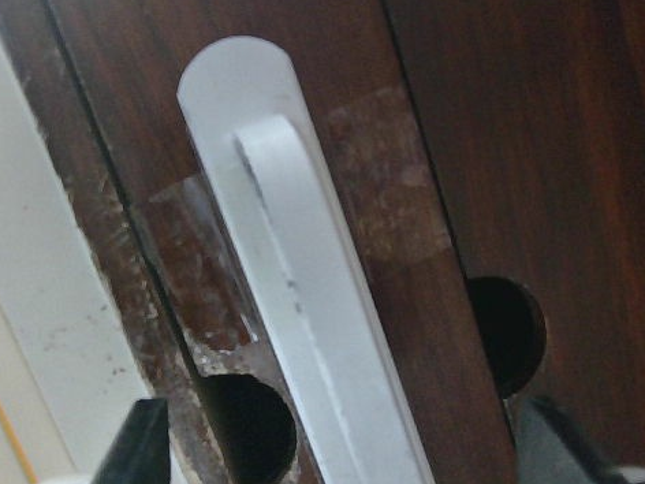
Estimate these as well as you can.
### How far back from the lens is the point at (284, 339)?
About 16.5 cm

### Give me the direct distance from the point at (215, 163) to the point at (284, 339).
About 4.8 cm

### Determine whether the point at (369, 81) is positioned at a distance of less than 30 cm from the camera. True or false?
True

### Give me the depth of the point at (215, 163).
About 15.7 cm

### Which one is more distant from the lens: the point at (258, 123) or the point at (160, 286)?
The point at (160, 286)

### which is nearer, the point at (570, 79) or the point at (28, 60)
The point at (28, 60)

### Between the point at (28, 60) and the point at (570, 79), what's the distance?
About 14.1 cm

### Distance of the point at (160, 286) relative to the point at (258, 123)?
About 5.2 cm

